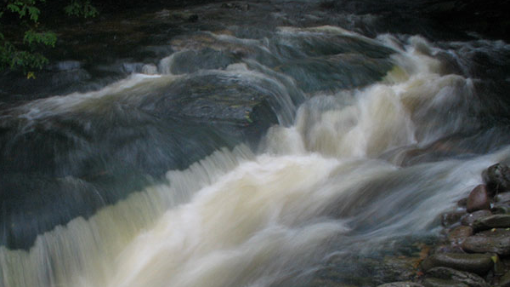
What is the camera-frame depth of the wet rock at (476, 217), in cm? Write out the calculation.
Opposite edges: (462, 224), (488, 210)
True span across the line of sight ≈ 32.7 cm
Span in the image = √((488 - 462)² + (224 - 210)²) = 30 px
Focal length ≈ 530 px
Distance from the camera = focal length · true span / span in the image = 530 · 32.7 / 30 = 577.7 cm
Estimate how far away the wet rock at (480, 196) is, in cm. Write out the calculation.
Opposite edges: (478, 184), (478, 210)
True span across the line of sight ≈ 29.2 cm
Span in the image = 210 - 184 = 26 px
Distance from the camera = focal length · true span / span in the image = 530 · 29.2 / 26 = 595.2 cm
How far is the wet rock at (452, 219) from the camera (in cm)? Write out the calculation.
Opposite edges: (440, 220), (464, 214)
True span across the line of sight ≈ 28.0 cm
Span in the image = √((464 - 440)² + (220 - 214)²) = 25 px
Distance from the camera = focal length · true span / span in the image = 530 · 28.0 / 25 = 593.6 cm
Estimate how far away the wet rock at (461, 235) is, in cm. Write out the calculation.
Opposite edges: (449, 242), (470, 226)
True span across the line of sight ≈ 28.0 cm
Span in the image = √((470 - 449)² + (242 - 226)²) = 26 px
Distance from the camera = focal length · true span / span in the image = 530 · 28.0 / 26 = 570.8 cm
